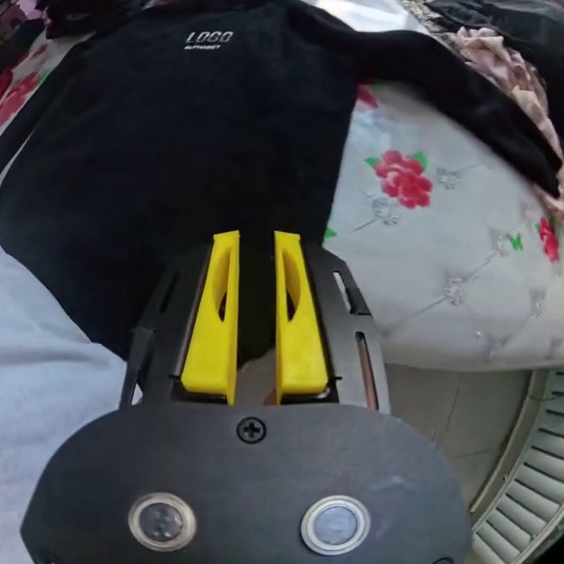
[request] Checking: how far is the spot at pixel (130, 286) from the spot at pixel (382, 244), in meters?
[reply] 0.263
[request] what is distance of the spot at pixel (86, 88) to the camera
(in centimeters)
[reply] 23.7
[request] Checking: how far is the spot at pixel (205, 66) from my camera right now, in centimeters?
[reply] 25.9
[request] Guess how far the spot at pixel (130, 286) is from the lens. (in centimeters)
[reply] 21.3
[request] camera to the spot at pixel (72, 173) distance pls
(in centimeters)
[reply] 22.1
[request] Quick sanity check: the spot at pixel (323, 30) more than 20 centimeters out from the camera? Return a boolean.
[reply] True
